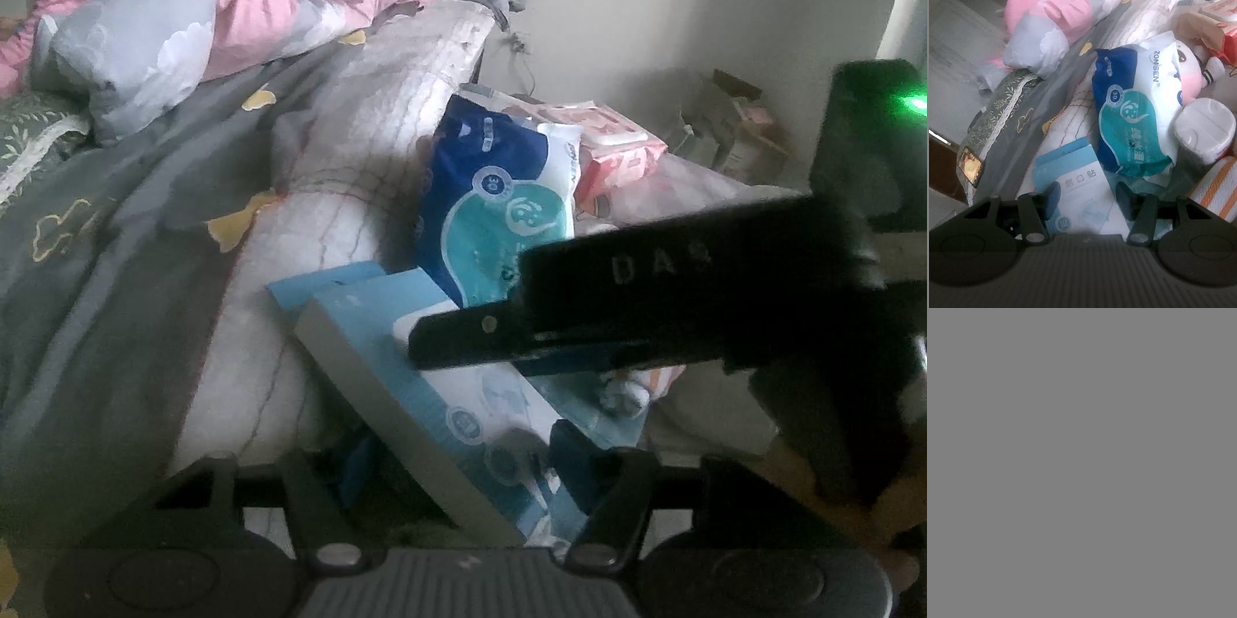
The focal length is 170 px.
please estimate depth for the wrapped white paper roll located at x=1205, y=128
Give it in centimeters.
Answer: 10.4
please estimate depth for pixel x=1143, y=240
Give it in centimeters.
Answer: 5.7
please estimate depth for the pink-and-white plush doll located at x=1188, y=71
Give it in centimeters.
Answer: 14.3
please estimate depth for pixel x=1005, y=107
Give it in centimeters.
Answer: 47.7
please estimate depth for pixel x=1169, y=159
Give it in centimeters.
Answer: 14.3
please estimate depth for pixel x=1111, y=259
Give it in centimeters.
Answer: 4.8
